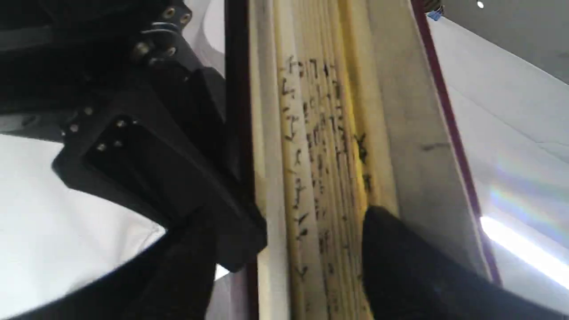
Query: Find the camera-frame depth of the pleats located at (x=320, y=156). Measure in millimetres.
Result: 123 millimetres, roughly.
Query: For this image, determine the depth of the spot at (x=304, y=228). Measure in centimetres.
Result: I'd estimate 11.8 centimetres.
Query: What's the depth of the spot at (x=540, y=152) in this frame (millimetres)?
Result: Maybe 1208 millimetres.
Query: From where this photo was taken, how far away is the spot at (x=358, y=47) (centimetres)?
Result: It's roughly 13.4 centimetres from the lens.
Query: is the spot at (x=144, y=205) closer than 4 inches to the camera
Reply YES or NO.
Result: NO
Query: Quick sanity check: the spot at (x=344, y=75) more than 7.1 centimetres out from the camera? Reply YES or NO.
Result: YES
